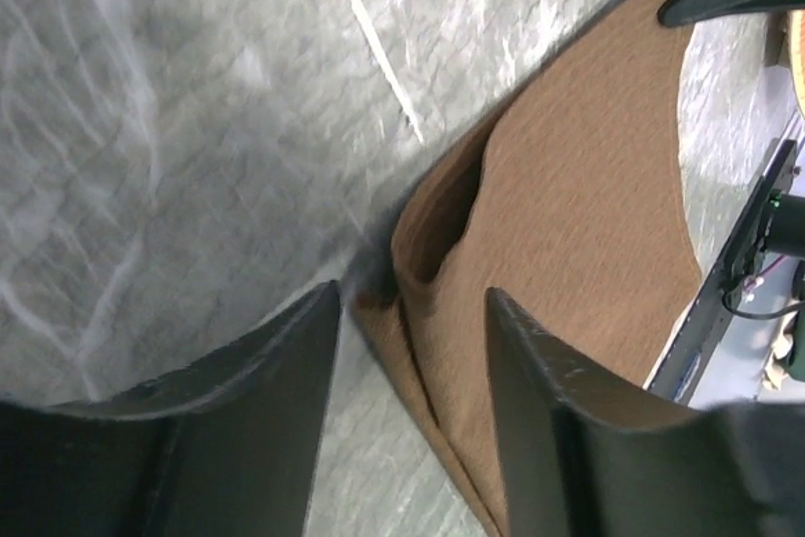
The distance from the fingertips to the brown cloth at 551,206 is 11.4 cm.
